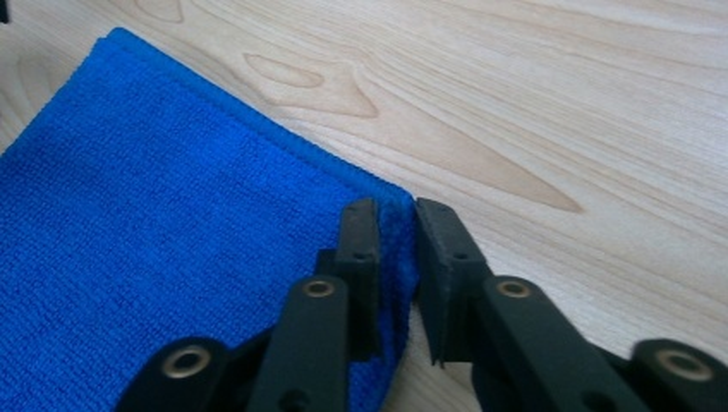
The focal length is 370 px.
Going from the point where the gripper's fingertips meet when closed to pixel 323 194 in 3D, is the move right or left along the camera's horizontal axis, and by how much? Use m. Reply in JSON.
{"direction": "left", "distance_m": 0.020}

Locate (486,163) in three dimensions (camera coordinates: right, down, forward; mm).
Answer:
(40, -14, 120)

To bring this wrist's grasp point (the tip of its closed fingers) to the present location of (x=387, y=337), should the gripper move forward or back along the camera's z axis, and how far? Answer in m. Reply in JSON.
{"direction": "back", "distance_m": 0.024}

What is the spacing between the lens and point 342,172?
0.337ft

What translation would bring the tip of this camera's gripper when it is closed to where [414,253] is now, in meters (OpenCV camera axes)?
(0.004, 0.003, -0.019)

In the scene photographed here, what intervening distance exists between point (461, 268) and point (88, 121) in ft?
0.376

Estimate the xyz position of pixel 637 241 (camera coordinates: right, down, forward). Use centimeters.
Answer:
(8.0, 1.0, 10.7)

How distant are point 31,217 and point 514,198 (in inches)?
5.60

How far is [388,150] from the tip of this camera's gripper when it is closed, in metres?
0.031

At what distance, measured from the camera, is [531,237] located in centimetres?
11.1

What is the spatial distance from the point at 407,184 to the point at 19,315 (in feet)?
0.370

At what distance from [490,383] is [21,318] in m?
0.116

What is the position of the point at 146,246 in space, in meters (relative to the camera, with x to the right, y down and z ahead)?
(-0.059, 0.011, 0.101)

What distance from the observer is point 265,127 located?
4.38 inches

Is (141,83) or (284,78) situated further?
(284,78)

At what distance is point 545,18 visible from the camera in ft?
0.451

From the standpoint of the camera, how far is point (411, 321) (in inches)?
3.61

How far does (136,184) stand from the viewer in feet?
0.351

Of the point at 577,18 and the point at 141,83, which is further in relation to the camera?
the point at 577,18

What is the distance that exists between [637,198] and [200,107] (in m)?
0.135

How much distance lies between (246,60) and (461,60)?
0.083 m

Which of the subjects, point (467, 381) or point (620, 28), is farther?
point (620, 28)

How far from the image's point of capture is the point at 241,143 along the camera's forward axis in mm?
109

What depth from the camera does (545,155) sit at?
119mm

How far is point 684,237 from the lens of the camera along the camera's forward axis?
4.16 inches
